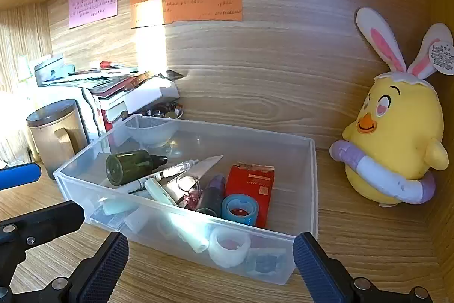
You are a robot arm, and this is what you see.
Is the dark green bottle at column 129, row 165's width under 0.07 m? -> yes
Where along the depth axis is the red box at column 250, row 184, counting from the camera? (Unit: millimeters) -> 270
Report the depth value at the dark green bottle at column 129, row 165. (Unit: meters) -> 0.273
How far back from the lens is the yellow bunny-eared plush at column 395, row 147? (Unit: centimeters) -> 19.4
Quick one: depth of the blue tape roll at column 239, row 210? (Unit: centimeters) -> 24.4
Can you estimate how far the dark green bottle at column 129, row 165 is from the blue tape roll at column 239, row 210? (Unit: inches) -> 5.6
